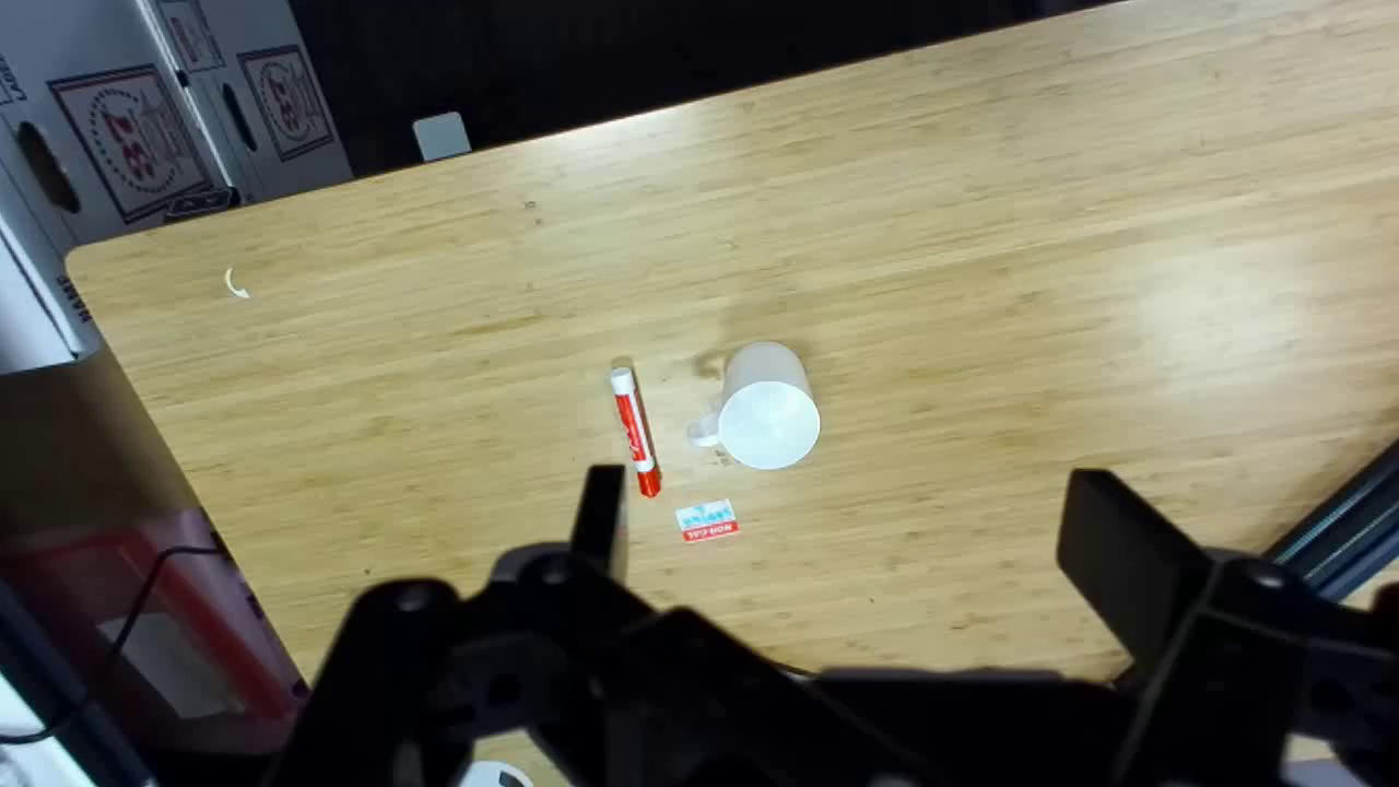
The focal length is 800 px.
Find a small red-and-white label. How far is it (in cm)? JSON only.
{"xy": [708, 520], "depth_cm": 72.6}
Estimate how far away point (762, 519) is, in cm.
72.3
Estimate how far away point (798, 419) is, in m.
0.572
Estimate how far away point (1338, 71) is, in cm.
52.5
